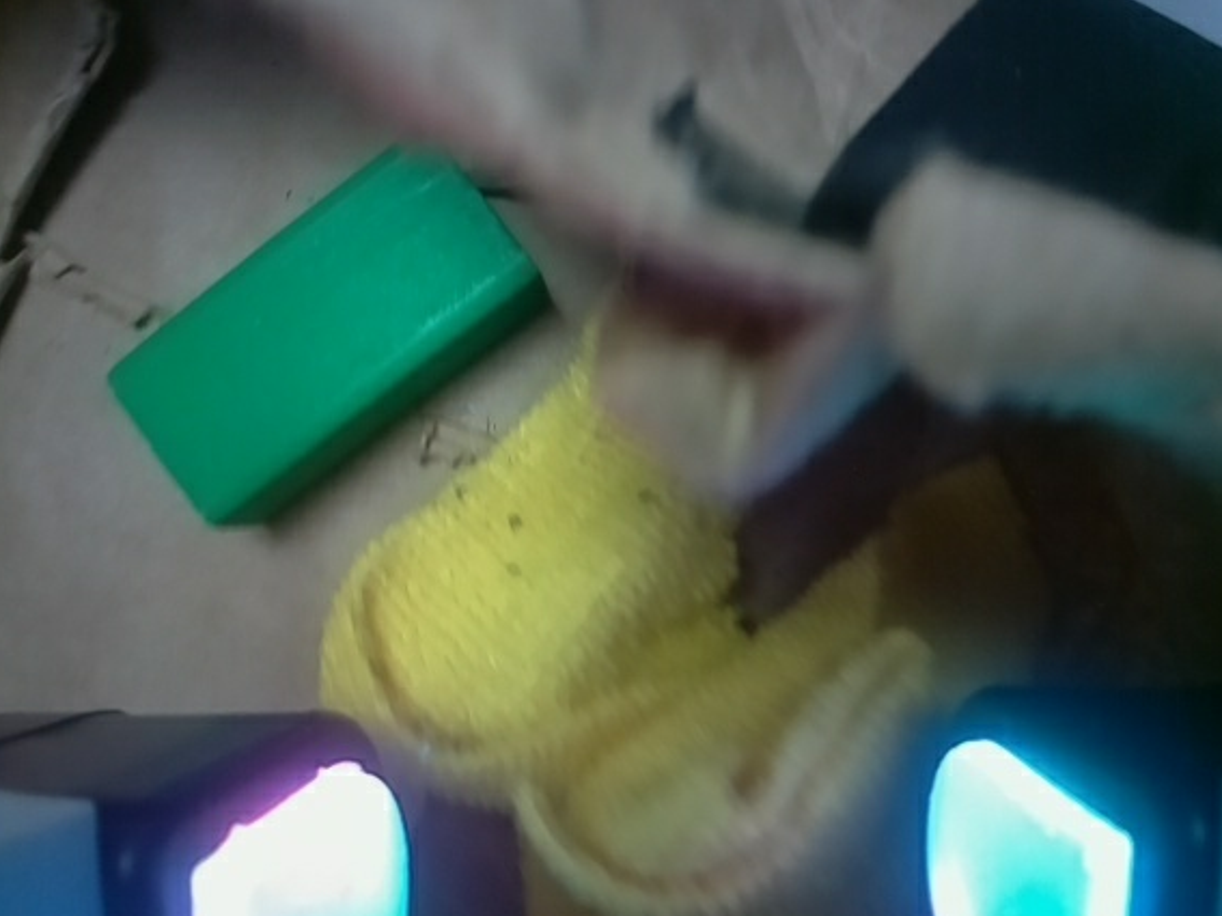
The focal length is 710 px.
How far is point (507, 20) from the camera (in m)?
0.113
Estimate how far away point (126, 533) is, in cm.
11.3
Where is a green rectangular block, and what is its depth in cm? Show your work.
Location: (397, 279)
Opposite edges: (163, 460), (490, 211)
Size in pixels = sqrt((490 - 163)^2 + (460 - 211)^2) = 411 px
True size ≈ 5.9 cm
Depth = focal length * true size / size in pixels = 710 * 5.9 / 411 = 10.2 cm
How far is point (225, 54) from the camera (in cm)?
11.4
